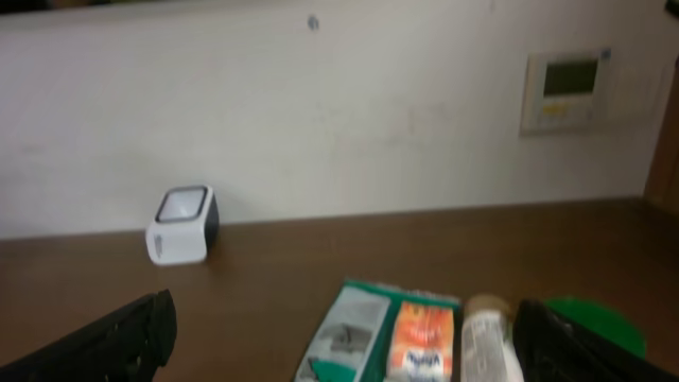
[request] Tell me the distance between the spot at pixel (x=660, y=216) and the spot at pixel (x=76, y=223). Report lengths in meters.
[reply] 1.037 m.
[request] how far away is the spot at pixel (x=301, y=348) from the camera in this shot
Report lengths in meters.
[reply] 0.359 m.
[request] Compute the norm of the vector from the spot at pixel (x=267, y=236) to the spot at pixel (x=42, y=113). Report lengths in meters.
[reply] 0.441 m.
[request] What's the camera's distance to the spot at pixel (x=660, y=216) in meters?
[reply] 0.550 m.
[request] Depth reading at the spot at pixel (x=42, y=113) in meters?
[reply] 0.587 m.
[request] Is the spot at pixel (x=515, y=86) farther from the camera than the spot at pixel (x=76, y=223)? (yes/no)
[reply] No.
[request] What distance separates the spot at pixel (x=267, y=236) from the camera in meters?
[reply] 0.602 m.
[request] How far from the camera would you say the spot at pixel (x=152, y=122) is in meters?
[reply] 0.592 m.
